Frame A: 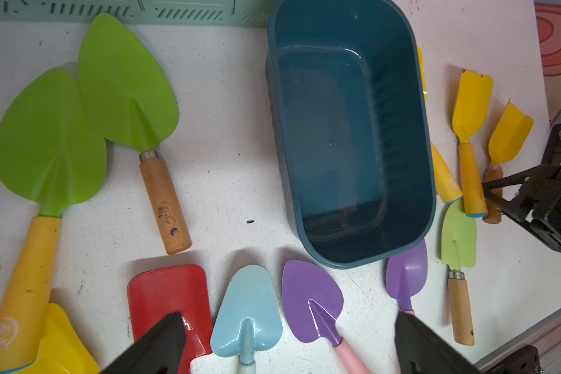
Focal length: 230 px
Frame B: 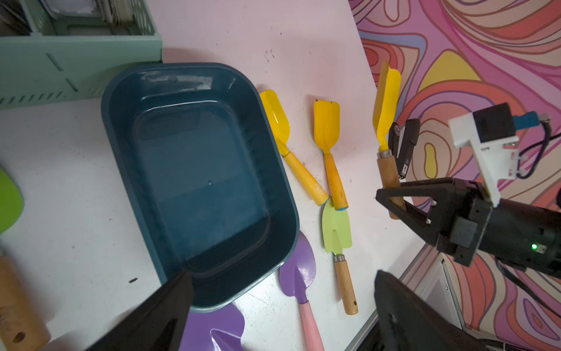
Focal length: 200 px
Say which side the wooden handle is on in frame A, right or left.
Left
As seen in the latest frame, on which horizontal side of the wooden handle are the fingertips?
Left
